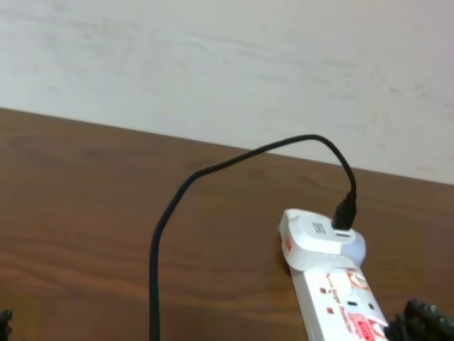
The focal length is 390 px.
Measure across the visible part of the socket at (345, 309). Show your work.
Physical size: about 6.8 cm
Edges: (303, 322), (377, 300)
Apparent size = sqrt((377 - 303)^2 + (322 - 300)^2) = 77 px
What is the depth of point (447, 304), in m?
0.38
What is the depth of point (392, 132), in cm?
60.6
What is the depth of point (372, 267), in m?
0.41
